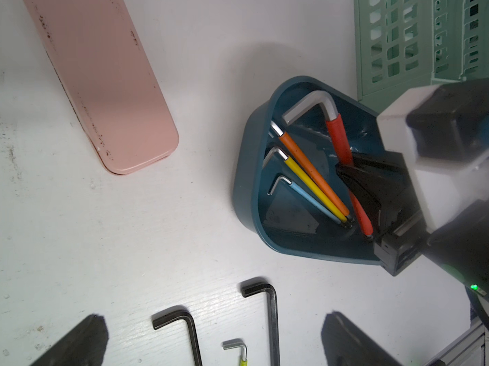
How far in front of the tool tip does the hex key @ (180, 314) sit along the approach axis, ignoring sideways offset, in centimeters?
10.3cm more.
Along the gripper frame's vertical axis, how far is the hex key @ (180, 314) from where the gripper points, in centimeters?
Go 13.0cm down.
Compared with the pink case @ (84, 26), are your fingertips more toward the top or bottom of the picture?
The fingertips are closer to the bottom edge than the pink case @ (84, 26).
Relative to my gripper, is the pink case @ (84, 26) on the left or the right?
Left, that's it.
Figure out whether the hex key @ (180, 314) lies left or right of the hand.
My answer: left.
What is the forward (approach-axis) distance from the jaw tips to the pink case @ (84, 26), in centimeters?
Looks like 15.2cm.
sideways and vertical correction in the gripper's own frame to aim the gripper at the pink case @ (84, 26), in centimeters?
It's 10.2cm to the left and 11.7cm up.
